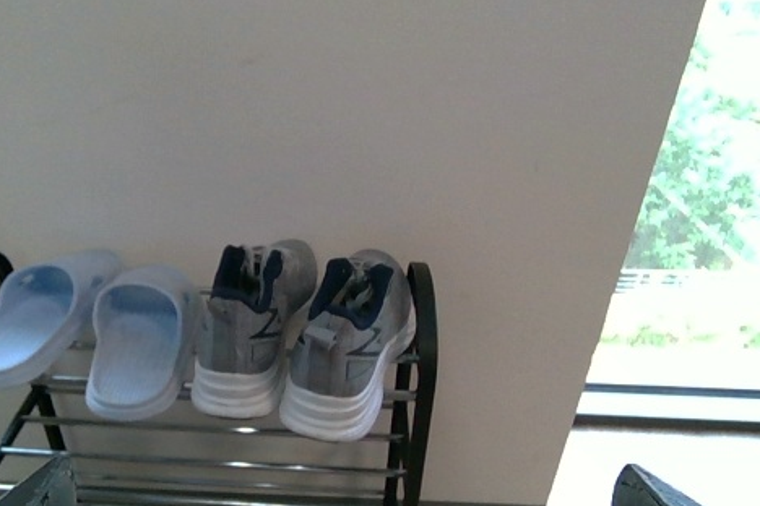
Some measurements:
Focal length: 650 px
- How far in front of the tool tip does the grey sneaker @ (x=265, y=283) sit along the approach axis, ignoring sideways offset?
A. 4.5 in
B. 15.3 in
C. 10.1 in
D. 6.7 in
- B
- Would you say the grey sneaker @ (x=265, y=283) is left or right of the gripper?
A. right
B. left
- B
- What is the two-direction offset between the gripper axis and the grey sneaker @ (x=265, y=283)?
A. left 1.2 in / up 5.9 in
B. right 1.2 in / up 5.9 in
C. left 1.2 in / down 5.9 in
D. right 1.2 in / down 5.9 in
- C
